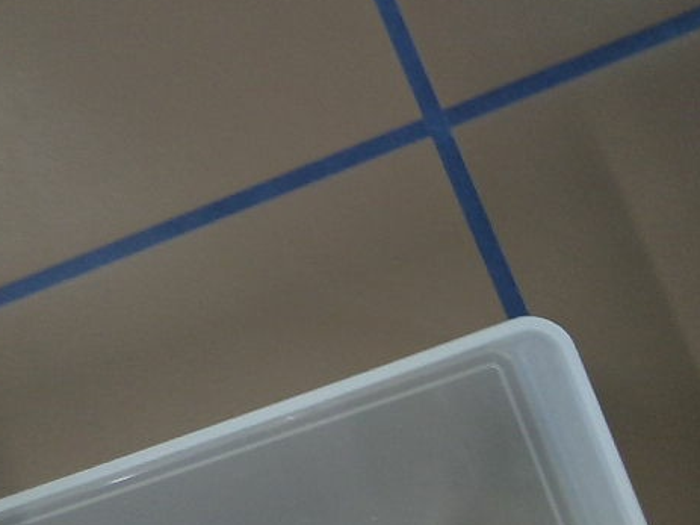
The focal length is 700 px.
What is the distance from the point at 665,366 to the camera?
0.344 m

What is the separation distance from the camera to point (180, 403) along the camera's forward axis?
0.374 m

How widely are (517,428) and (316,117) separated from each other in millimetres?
192

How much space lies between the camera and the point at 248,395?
14.56 inches

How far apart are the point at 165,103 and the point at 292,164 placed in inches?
3.33

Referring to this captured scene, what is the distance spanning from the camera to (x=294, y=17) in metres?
0.393

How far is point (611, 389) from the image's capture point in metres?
0.346

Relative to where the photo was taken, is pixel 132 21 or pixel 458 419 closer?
pixel 458 419

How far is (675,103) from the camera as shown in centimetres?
35.9

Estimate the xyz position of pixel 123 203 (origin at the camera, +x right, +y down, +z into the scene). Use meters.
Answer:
(-0.129, -0.033, 0.393)

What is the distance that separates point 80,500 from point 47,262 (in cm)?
13.2

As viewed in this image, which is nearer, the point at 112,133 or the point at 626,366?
the point at 626,366

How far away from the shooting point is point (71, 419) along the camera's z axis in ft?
1.249

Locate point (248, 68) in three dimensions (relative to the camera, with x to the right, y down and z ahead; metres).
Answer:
(-0.057, -0.109, 0.393)

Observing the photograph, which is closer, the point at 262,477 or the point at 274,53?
the point at 262,477

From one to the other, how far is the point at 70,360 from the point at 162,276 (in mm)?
70

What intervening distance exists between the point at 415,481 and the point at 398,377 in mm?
51

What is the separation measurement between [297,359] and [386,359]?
0.153ft

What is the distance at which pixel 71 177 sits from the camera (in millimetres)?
400

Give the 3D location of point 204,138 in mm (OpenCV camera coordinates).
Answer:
(-82, -70, 392)

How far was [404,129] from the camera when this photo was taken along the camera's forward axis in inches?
14.81
